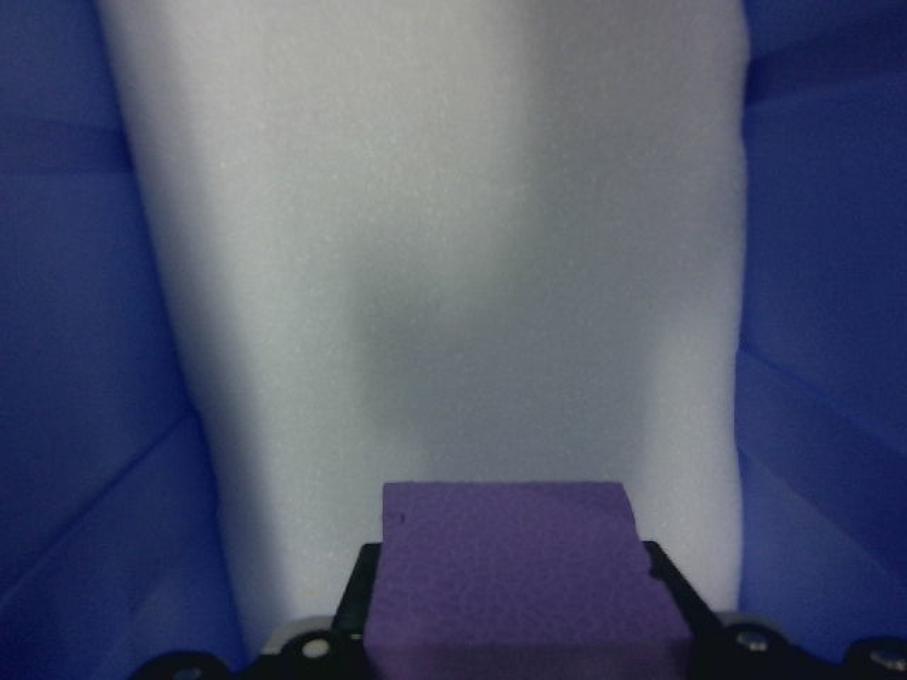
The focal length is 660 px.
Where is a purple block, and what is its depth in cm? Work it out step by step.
Position in the image: (520, 581)
Opposite edges: (376, 581), (658, 581)
Size in the image = 658 - 376 = 282 px
Physical size: about 5.4 cm
Depth = focal length * physical size / size in the image = 660 * 5.4 / 282 = 12.6 cm
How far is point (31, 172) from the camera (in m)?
0.141
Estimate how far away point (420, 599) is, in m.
0.117
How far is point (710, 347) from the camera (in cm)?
20.0
